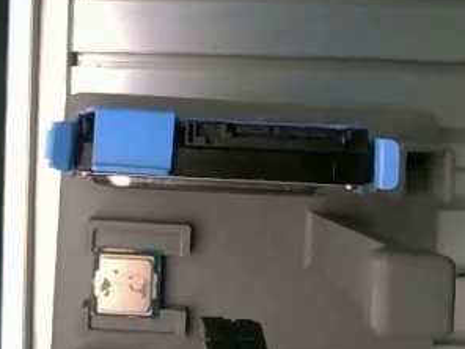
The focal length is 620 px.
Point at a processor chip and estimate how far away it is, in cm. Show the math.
Location: (124, 290)
Edges: (124, 315), (129, 251)
Apparent size = √((129 - 124)² + (315 - 251)²) = 64 px
Real size ≈ 3.5 cm
Distance = focal length · real size / apparent size = 620 · 3.5 / 64 = 33.9 cm
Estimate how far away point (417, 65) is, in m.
0.364
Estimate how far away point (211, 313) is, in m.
0.349
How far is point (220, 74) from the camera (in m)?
0.361
